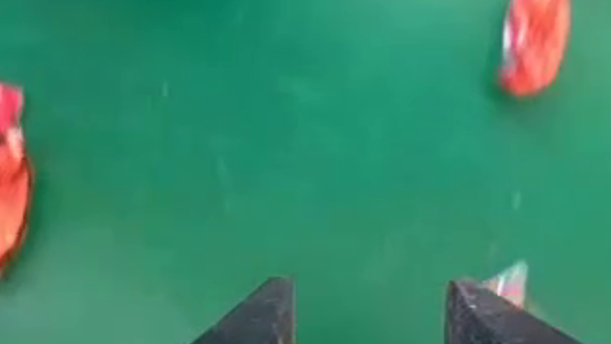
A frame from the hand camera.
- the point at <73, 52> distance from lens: 13.3 inches.
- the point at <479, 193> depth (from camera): 12.1 inches.
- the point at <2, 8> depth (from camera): 13.7 inches.
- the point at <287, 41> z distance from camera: 13.2 inches.
